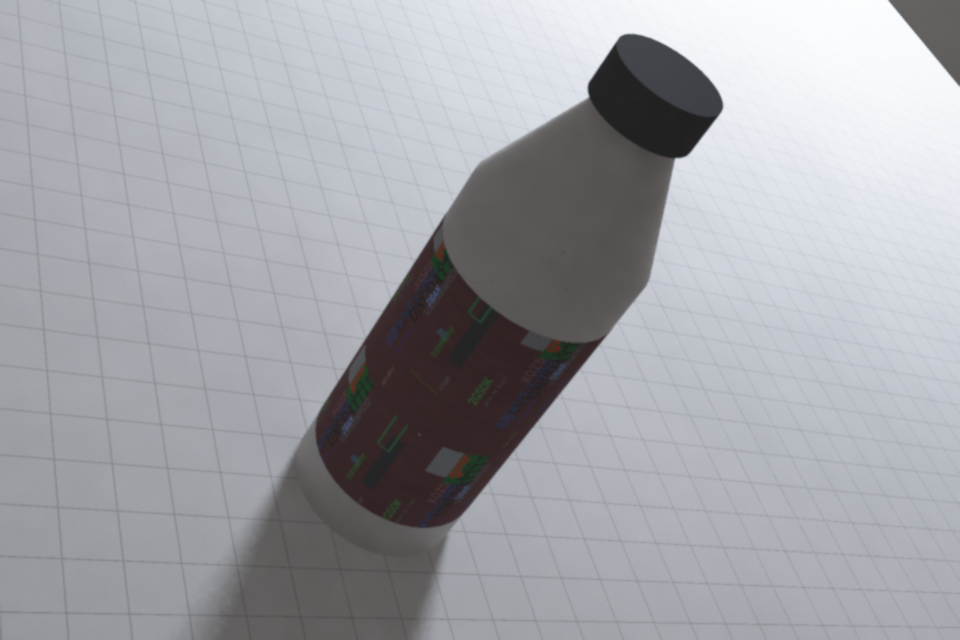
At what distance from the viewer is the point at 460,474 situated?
13.81 inches

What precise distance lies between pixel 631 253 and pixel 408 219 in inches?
7.97

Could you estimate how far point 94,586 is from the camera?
318mm

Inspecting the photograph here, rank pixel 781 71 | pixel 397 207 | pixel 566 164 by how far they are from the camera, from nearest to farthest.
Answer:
1. pixel 566 164
2. pixel 397 207
3. pixel 781 71

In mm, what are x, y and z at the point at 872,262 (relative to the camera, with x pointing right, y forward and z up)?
(214, 690, 31)

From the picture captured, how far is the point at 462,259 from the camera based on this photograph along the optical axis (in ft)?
1.035

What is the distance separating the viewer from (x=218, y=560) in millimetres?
342

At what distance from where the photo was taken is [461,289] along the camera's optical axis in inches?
12.48

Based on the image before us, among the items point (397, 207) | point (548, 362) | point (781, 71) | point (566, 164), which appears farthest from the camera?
point (781, 71)

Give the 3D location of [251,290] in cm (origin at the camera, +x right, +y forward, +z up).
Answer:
(-7.7, 42.4, 1.0)

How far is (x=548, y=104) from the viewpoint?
0.630 m

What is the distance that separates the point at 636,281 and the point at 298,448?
0.412 ft

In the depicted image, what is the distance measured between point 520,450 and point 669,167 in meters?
0.157

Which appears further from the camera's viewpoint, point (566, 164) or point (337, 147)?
point (337, 147)

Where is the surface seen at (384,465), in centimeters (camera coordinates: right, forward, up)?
(-2.6, 35.0, -4.0)

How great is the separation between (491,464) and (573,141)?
100 mm

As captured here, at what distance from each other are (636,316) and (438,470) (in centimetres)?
20.5

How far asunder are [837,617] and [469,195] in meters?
0.238

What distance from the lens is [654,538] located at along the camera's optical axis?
0.438 meters

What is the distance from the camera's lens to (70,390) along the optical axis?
1.172 feet

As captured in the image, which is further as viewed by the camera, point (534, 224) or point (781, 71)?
point (781, 71)

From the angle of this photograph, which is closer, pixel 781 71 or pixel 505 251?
pixel 505 251

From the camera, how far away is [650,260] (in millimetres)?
320
